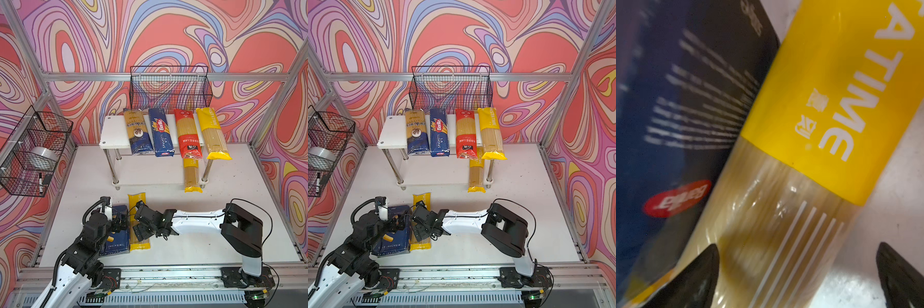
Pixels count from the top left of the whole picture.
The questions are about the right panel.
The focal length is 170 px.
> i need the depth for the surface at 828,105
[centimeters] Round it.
8 centimeters
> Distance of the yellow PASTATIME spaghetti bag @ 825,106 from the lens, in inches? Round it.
3 inches
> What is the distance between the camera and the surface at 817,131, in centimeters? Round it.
8 centimeters
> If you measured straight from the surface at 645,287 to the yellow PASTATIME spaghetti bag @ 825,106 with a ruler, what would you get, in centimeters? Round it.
13 centimeters
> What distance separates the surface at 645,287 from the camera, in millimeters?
102 millimeters
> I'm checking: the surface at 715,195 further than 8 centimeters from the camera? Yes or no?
yes
